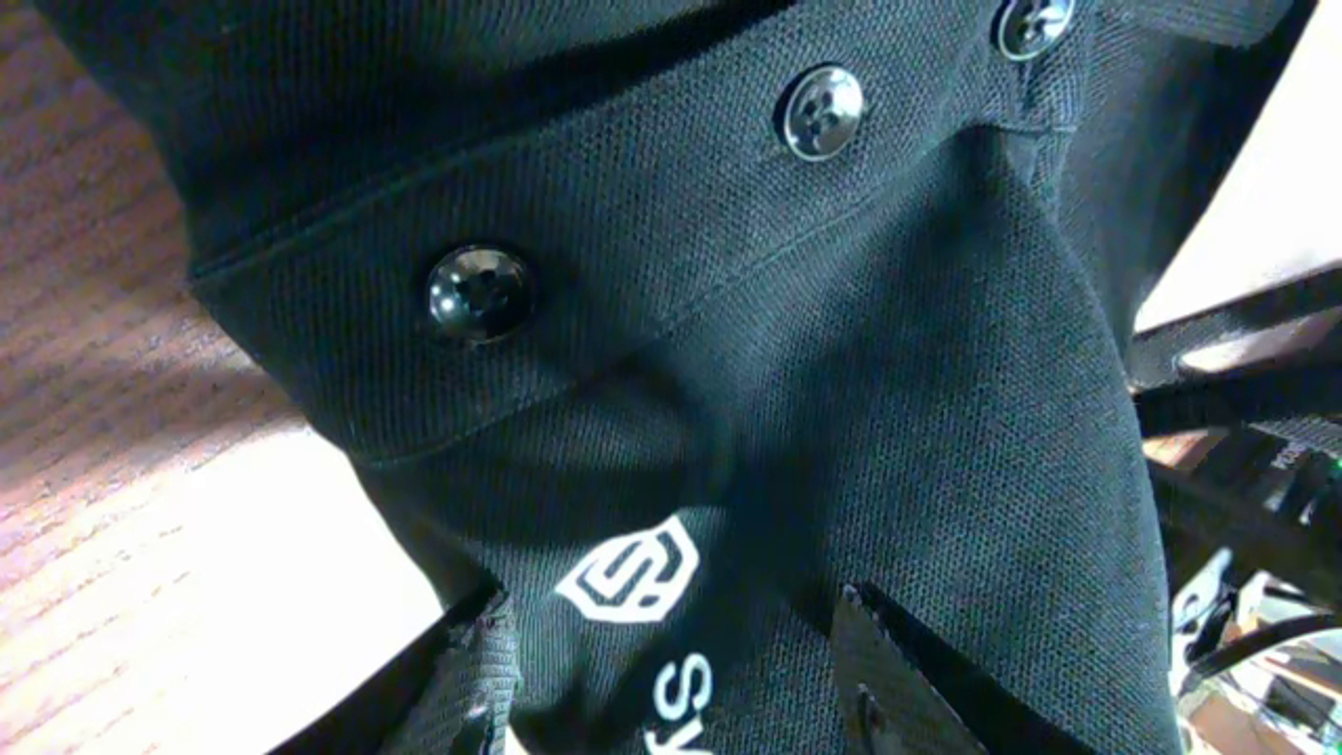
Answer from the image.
### To grasp the white logo, what opening width is needed? Use centimetres. No need to be exact.
Roughly 2 cm

### The shirt located at [839, 378] is how far from the white logo located at [625, 571]? Use centimetres. No need to be exact.
Roughly 4 cm

